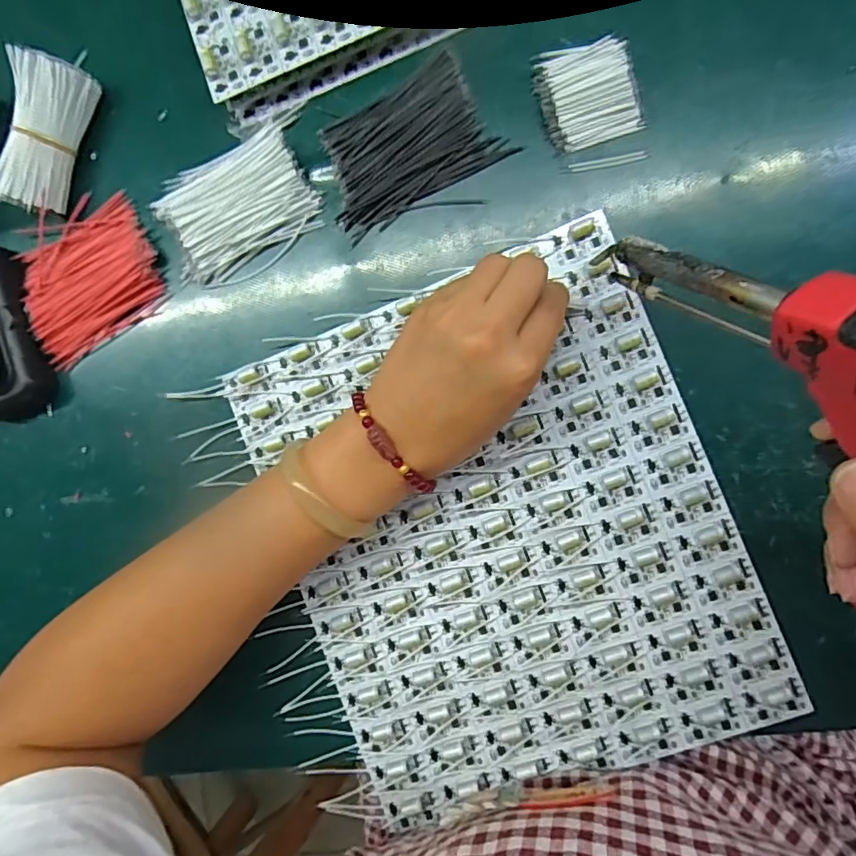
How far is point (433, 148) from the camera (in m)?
0.306
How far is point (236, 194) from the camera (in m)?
0.325
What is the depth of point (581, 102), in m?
0.292
